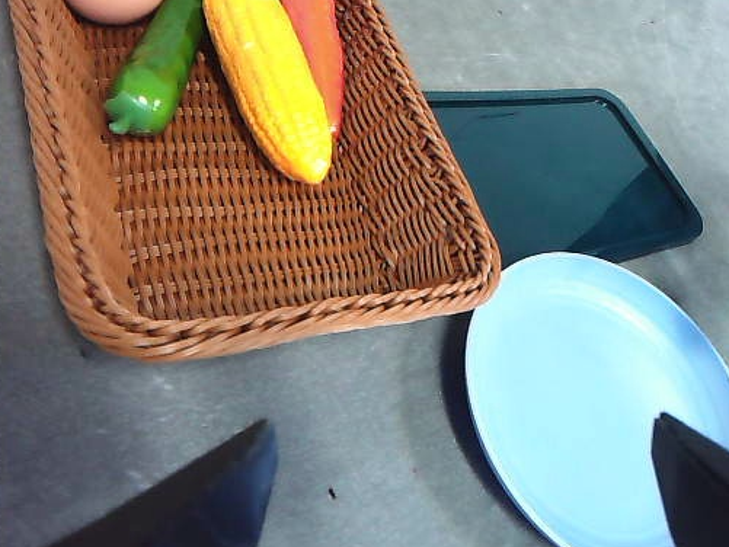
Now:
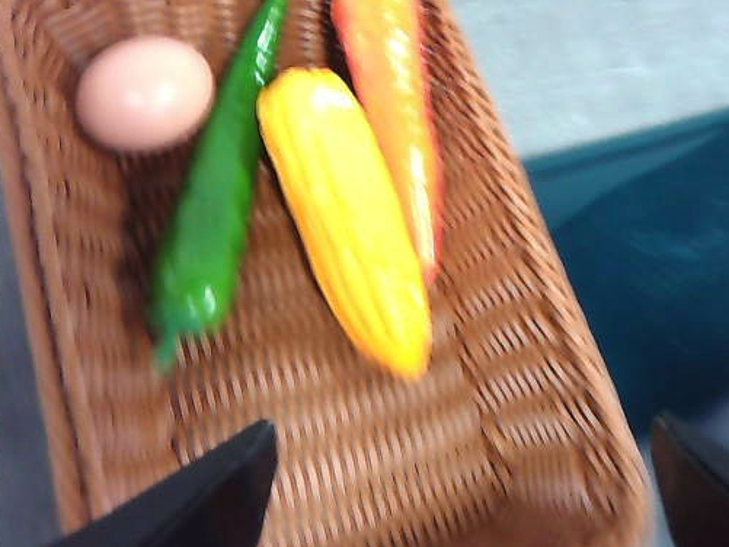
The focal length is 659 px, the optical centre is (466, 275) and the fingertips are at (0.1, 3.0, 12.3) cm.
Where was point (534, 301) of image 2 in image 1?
[416, 143]
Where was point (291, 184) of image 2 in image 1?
[227, 44]
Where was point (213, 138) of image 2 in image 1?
[166, 14]
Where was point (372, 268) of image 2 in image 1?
[288, 96]
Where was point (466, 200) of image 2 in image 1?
[362, 82]
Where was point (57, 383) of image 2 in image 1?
[47, 125]
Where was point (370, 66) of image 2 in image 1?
out of view
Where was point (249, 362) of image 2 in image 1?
[182, 170]
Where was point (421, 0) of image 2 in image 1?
out of view
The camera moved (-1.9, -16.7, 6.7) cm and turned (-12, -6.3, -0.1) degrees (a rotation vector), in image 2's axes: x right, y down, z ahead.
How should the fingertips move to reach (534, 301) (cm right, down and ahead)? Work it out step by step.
Match in image 1: (416, 143)
Lens distortion: small
With the camera's turn undone = (416, 143) rotated by (12, 6.3, 0.1) degrees = (488, -9)
Parallax in y = -9 - 301 = -310 px
Pixels from centre = -9 - 275 = -284 px
Depth = (focal length × move down - pixels from centre × move ahead) / parallax = (659 × (-16.7) - (-284) × 6.7) / (-310) = (-11005.3 - (-1902.8)) / (-310) = -9102.5 / (-310) = 29.4 cm
Right of the camera = (x - centre x) × depth / focal length = (534 - 466) × 29.4 / 659 = 3.0 cm
Down from the camera = (y - centre y) × depth / focal length = (301 - 275) × 29.4 / 659 = 1.2 cm
From the fingertips = (right, down, depth) - fingertips = (3.0, 1.2, 29.4) - (0.1, 3.0, 12.3) = (2.9, -1.8, 17.1) cm
If I closed now, would that point be between the fingertips? no
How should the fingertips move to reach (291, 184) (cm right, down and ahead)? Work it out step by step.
Match in image 1: (227, 44)
Lens distortion: small
With the camera's turn undone = (227, 44) rotated by (12, 6.3, 0.1) degrees = (287, -115)
Parallax in y = -115 - 184 = -299 px
Pixels from centre = -115 - 275 = -390 px
Depth = (focal length × move down - pixels from centre × move ahead) / parallax = (659 × (-16.7) - (-390) × 6.7) / (-299) = (-11005.3 - (-2613)) / (-299) = -8392.3 / (-299) = 28.1 cm
Right of the camera = (x - centre x) × depth / focal length = (291 - 466) × 28.1 / 659 = -7.5 cm
Down from the camera = (y - centre y) × depth / focal length = (184 - 275) × 28.1 / 659 = -3.9 cm
From the fingertips = (right, down, depth) - fingertips = (-7.5, -3.9, 28.1) - (0.1, 3.0, 12.3) = (-7.6, -6.9, 15.8) cm
If I closed now, would that point be between the fingertips? no
